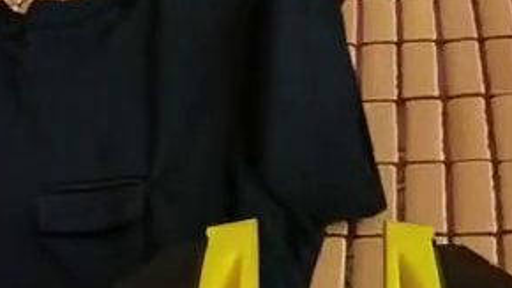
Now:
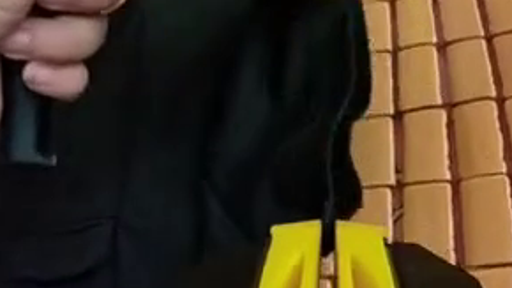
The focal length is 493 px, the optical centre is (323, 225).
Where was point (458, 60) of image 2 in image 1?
[453, 58]
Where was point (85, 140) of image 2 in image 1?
[105, 100]
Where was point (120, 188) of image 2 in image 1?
[147, 148]
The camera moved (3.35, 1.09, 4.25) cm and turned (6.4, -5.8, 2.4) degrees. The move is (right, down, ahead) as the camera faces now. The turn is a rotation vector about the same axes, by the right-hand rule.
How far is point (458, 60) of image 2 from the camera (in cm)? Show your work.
Same point in image 1: (453, 58)
Lens distortion: too large to triangulate
Depth ≈ 22.7 cm
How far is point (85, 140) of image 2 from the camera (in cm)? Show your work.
Same point in image 1: (105, 100)
Lens distortion: too large to triangulate
Depth ≈ 29.6 cm
